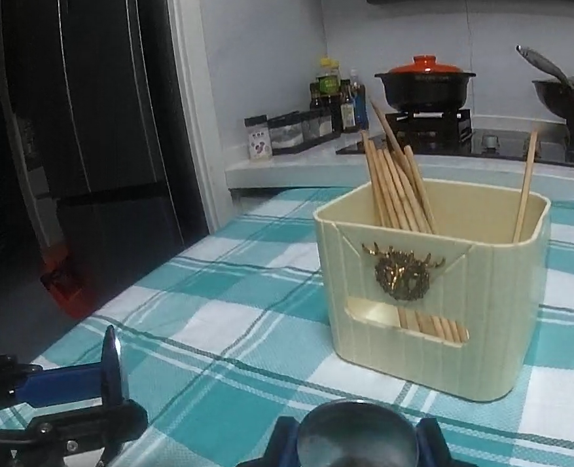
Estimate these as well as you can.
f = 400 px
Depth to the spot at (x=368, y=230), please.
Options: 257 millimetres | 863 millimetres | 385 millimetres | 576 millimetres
257 millimetres
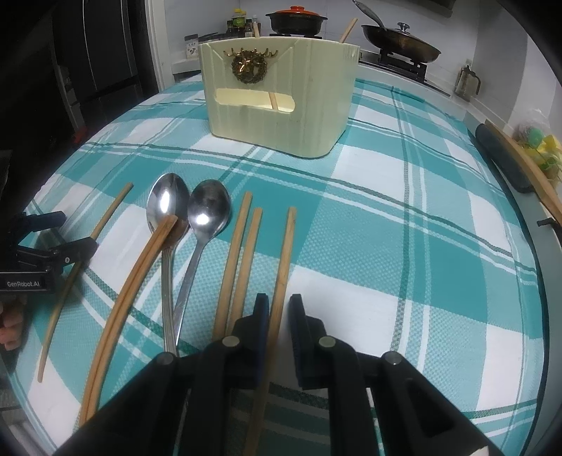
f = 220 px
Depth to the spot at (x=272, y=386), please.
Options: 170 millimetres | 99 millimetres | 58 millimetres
99 millimetres
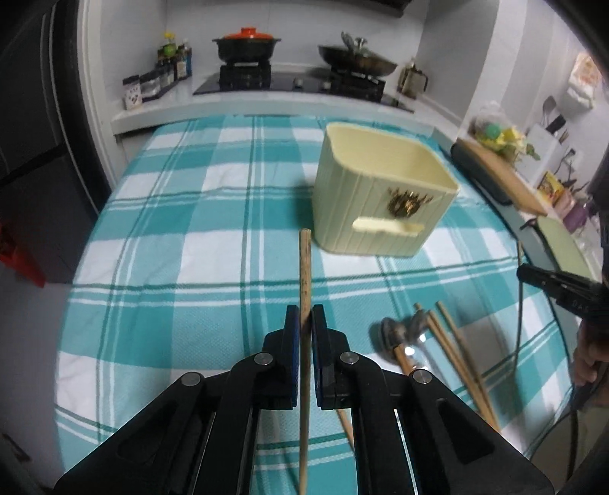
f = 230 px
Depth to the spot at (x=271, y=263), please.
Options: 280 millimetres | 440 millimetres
280 millimetres
